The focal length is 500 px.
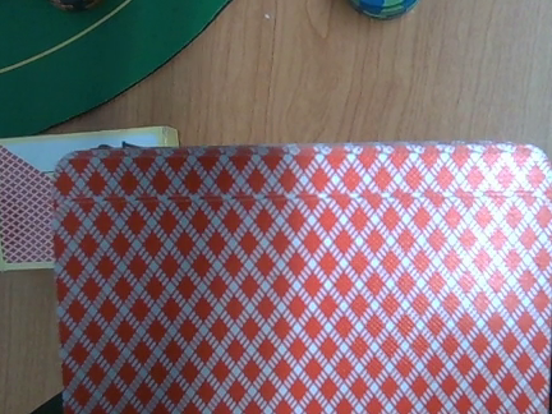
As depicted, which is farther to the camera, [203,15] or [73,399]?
[203,15]

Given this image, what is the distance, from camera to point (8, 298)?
0.276m

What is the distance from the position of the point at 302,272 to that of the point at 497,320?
0.026 meters

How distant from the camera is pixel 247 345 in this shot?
0.064 m

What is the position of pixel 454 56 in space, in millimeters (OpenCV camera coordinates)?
(86, -72, 235)

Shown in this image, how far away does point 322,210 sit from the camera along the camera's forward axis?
0.205ft

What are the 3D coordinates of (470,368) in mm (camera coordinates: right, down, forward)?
(25, 21, 63)

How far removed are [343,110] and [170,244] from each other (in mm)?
193

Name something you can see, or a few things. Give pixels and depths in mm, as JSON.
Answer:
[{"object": "single face-down card", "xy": [18, 205], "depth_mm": 250}]

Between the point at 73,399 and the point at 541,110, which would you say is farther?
the point at 541,110

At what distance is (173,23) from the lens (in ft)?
0.827

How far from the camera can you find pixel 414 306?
63mm

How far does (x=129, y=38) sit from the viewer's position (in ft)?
0.839

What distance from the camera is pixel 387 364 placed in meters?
0.063

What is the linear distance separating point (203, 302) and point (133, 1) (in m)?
0.231

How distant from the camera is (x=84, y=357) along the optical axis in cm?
6.5

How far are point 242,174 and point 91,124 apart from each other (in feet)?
0.733
